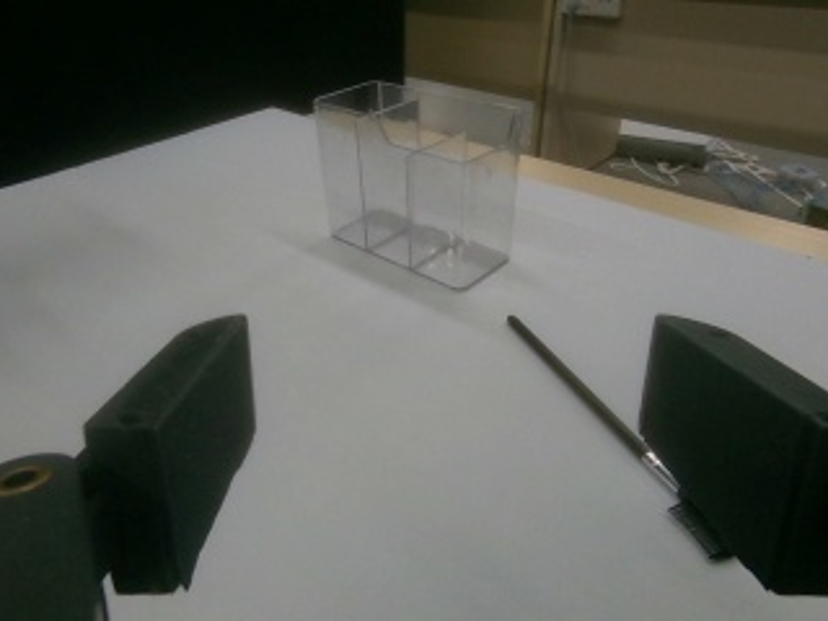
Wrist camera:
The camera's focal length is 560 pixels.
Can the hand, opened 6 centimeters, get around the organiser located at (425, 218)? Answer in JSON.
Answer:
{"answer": false}
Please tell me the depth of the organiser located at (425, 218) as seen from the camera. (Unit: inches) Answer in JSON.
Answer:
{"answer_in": 13.7}
